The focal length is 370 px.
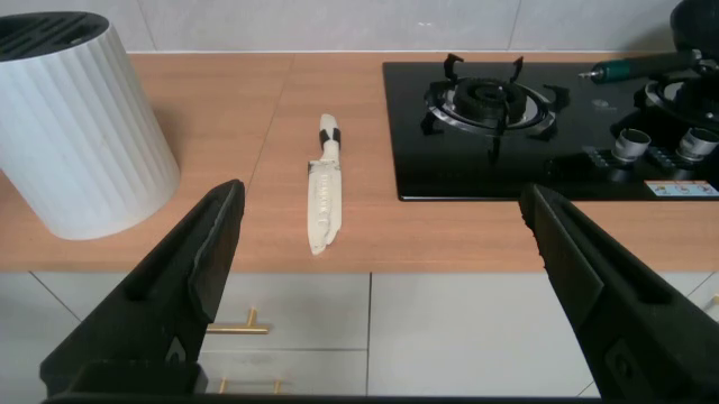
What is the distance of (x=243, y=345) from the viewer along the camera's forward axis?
22.07 inches

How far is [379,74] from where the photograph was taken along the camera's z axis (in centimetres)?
74.7

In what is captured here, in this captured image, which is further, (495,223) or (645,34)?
(645,34)

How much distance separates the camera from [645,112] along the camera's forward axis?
0.62 m

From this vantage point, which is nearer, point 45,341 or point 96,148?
point 96,148

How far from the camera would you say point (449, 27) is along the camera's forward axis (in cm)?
80.5

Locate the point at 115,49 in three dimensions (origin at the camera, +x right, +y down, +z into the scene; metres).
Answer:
(-0.233, -0.146, 0.351)

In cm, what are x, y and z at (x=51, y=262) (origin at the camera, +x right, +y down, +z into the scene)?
(-32.8, 6.6, 39.1)

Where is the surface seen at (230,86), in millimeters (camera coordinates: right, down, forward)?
(-237, -214, 688)

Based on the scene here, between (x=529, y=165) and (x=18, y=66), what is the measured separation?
0.56 metres

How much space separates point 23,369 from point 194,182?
48.2 centimetres

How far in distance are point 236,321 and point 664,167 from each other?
2.080ft

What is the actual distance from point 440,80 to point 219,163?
44.7 centimetres

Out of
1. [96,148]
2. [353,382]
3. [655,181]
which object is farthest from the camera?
[353,382]

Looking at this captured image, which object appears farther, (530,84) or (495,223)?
(530,84)

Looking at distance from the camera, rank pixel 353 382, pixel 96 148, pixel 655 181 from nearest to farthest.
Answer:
pixel 96 148 → pixel 655 181 → pixel 353 382

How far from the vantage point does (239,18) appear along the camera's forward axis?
0.79 metres

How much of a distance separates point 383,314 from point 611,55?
0.80m

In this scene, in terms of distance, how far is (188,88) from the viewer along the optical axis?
27.21 inches

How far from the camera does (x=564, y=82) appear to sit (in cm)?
71.4

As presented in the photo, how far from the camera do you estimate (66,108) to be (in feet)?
1.05

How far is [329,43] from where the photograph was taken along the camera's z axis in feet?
2.70

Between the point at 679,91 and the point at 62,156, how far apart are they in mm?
868
